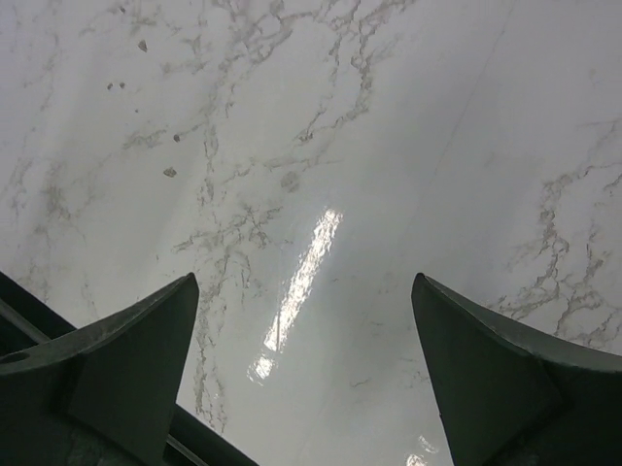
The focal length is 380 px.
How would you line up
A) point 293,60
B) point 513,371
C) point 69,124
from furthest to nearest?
point 69,124, point 293,60, point 513,371

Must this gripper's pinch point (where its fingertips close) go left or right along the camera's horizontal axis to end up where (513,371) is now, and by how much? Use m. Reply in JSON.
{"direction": "right", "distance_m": 0.044}

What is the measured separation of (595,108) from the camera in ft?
0.633

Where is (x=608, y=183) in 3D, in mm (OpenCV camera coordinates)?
(151, -25, 189)

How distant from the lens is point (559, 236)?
0.635ft

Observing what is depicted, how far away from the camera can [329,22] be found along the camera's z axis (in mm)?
242

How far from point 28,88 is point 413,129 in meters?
0.325

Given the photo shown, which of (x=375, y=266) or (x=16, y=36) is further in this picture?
(x=16, y=36)

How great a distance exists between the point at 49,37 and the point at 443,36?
320 millimetres

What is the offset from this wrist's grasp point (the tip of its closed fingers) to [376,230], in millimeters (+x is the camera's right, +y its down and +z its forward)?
(41, -23, 74)

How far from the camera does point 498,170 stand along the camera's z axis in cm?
20.5

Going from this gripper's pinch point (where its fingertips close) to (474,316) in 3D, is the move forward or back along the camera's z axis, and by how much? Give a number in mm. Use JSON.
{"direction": "back", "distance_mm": 49}

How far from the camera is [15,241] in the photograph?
315mm

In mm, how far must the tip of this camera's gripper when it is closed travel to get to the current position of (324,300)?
83

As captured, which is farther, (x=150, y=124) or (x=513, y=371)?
(x=150, y=124)

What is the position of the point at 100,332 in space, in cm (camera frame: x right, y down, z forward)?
(-5.1, 2.4, 9.2)

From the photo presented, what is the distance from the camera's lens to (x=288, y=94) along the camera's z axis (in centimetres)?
24.7

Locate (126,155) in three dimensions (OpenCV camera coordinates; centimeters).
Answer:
(-13.7, -5.9, 28.4)

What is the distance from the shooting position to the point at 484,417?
91 mm

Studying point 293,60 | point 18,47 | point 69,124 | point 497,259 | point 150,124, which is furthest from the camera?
point 18,47

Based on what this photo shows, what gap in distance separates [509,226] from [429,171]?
2.05 inches

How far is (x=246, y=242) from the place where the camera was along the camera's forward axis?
0.248 meters

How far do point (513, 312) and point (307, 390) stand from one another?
0.409ft

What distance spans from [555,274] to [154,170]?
262 mm

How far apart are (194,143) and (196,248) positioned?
74 millimetres

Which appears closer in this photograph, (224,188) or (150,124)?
(224,188)

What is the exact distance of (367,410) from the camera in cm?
21.7
